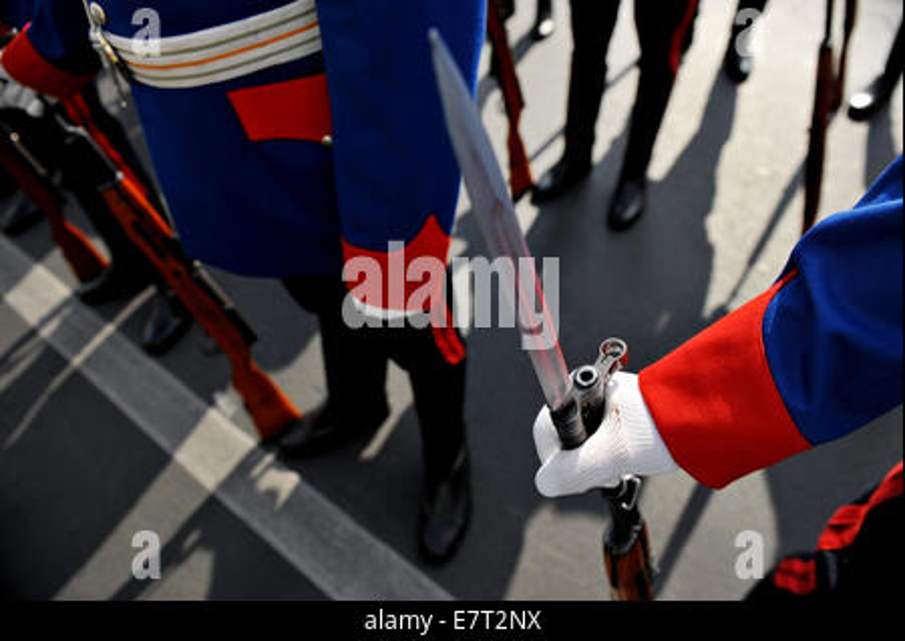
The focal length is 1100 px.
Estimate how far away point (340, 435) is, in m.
1.825
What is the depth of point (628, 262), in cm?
205.8
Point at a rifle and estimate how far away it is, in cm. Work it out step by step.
Location: (173, 266)
Opposite edges: (65, 101), (286, 422)
Size in the image = sqrt((286 - 65)^2 + (422 - 101)^2) = 390 px
True size ≈ 62.5 cm
Distance from the camera = focal length * true size / size in the image = 1100 * 62.5 / 390 = 176.3 cm
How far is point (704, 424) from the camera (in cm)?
109.2
